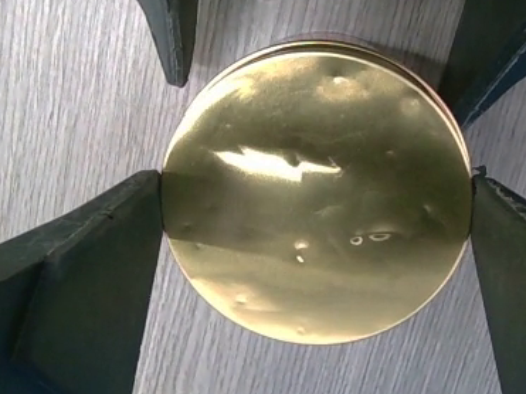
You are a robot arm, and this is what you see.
From the fingertips, the distance to the gold tin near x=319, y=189 comes to 0.8 cm.
